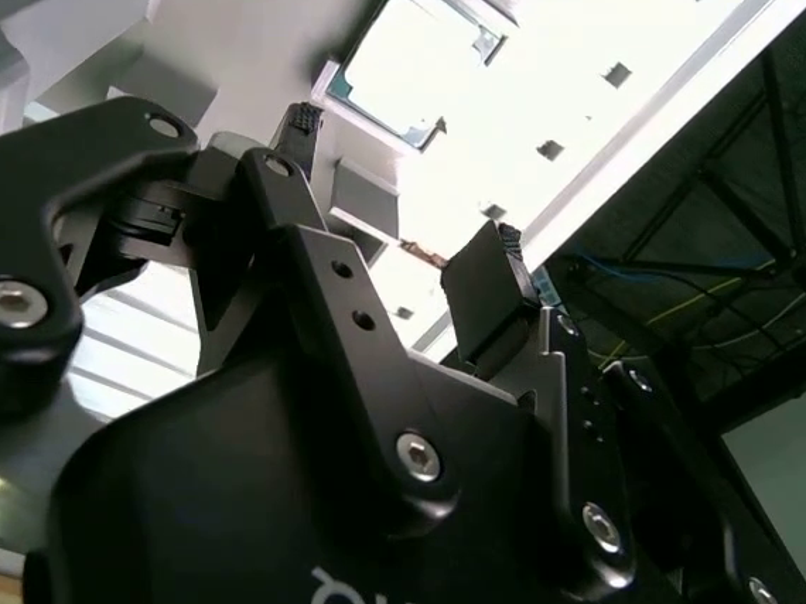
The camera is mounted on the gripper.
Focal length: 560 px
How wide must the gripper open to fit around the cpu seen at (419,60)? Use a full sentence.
The real width of the cpu seen at (419,60) is roughly 4.4 cm.
